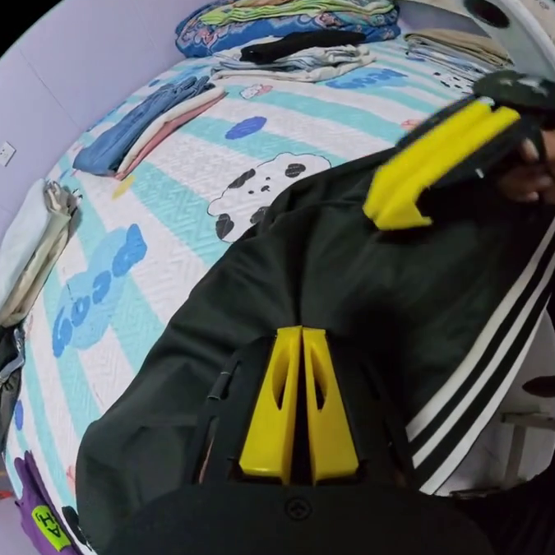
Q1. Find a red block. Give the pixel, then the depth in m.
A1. This image doesn't seem to have a red block in it.

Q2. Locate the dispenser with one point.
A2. I can't find the dispenser in this picture.

Q3. Any bed in view? Reply YES or NO.
A3. YES

